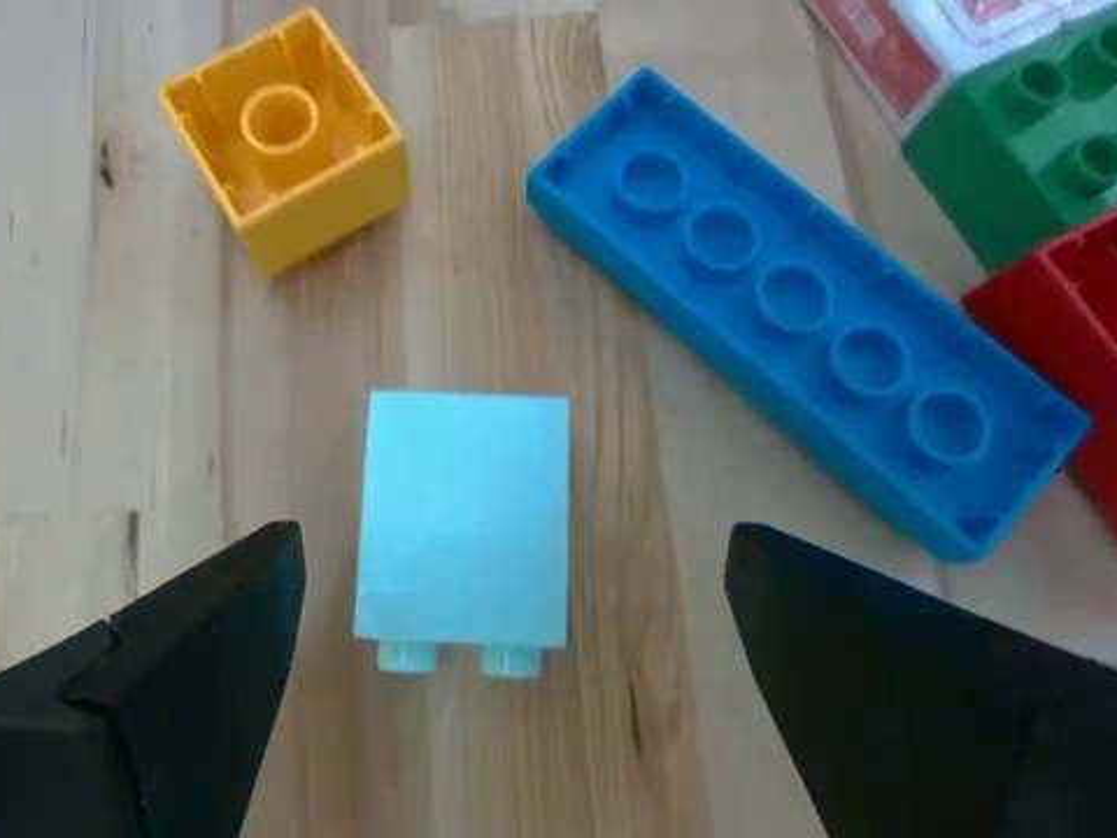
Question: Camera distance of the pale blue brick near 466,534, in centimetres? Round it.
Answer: 12 cm.

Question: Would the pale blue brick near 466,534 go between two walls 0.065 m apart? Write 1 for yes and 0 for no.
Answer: 1

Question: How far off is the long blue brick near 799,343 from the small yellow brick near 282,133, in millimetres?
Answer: 97 mm.

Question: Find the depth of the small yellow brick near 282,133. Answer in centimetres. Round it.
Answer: 13 cm.

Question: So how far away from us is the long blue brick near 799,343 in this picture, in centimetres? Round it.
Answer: 13 cm.

